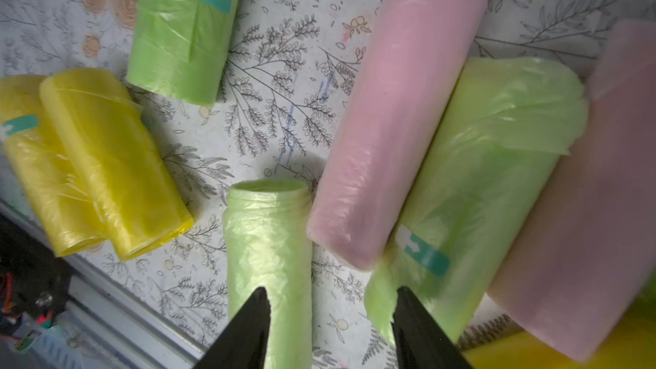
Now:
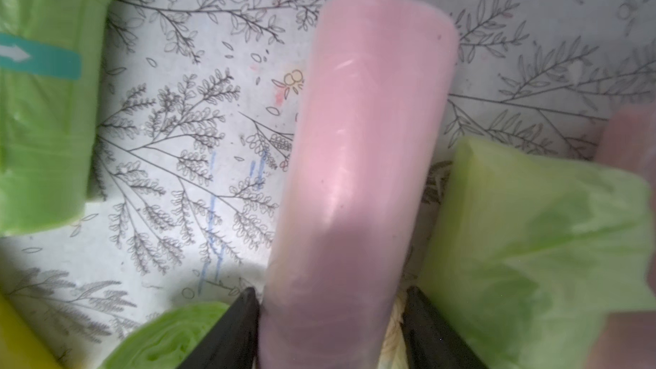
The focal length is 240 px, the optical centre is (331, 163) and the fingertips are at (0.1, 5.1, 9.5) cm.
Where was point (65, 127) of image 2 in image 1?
[218, 42]
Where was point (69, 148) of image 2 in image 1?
[217, 56]
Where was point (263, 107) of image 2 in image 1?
[334, 42]
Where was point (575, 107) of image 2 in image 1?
[590, 50]
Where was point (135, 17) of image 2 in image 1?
out of view
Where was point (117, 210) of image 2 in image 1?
[231, 109]
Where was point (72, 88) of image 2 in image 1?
[224, 18]
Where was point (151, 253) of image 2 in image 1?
[248, 141]
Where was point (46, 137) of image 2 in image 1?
[210, 45]
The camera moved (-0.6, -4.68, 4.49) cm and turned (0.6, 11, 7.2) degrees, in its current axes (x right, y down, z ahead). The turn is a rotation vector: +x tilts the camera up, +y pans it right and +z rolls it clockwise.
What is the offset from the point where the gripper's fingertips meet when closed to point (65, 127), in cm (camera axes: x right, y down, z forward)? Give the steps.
Same point in image 1: (218, 42)
Lens distortion: small, but non-square pixels can throw off triangulation
Estimated depth ≈ 9.4 cm
Right of the camera = (x − centre x) × depth ÷ focal length = (65 − 331) × 9.4 ÷ 240 = -10.4 cm
Down from the camera = (y − centre y) × depth ÷ focal length = (127 − 163) × 9.4 ÷ 240 = -1.4 cm
Offset = (right, down, depth) − fingertips = (-10.4, -1.4, 9.4) − (0.1, 5.1, 9.5) = (-10.5, -6.5, -0.1) cm
Between the fingers? no
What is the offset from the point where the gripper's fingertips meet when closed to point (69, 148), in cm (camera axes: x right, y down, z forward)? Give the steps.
Same point in image 1: (217, 56)
Lens distortion: small, but non-square pixels can throw off triangulation
Estimated depth ≈ 9.7 cm
Right of the camera = (x − centre x) × depth ÷ focal length = (69 − 331) × 9.7 ÷ 240 = -10.6 cm
Down from the camera = (y − centre y) × depth ÷ focal length = (148 − 163) × 9.7 ÷ 240 = -0.6 cm
Offset = (right, down, depth) − fingertips = (-10.6, -0.6, 9.7) − (0.1, 5.1, 9.5) = (-10.7, -5.7, 0.2) cm
Between the fingers? no
